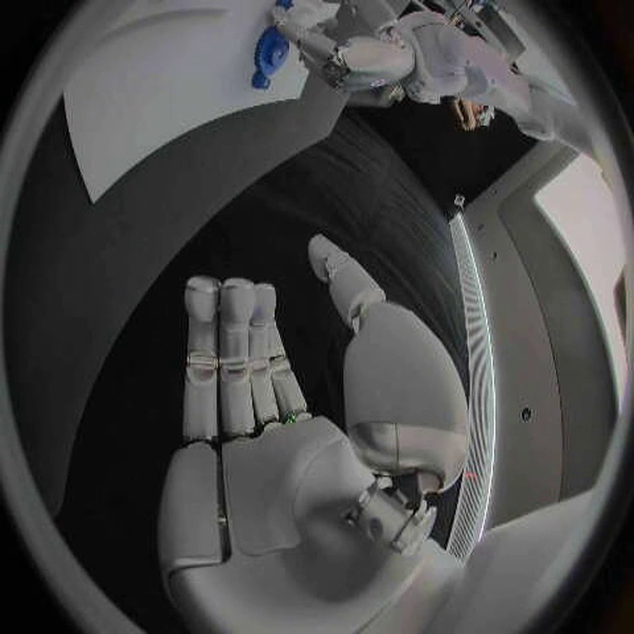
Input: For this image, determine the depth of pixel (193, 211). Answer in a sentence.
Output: The camera is 243 millimeters from pixel (193, 211).
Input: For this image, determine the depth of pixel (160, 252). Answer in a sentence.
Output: The camera is 214 millimeters from pixel (160, 252).
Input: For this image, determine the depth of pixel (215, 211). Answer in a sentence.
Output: The camera is 313 millimeters from pixel (215, 211).
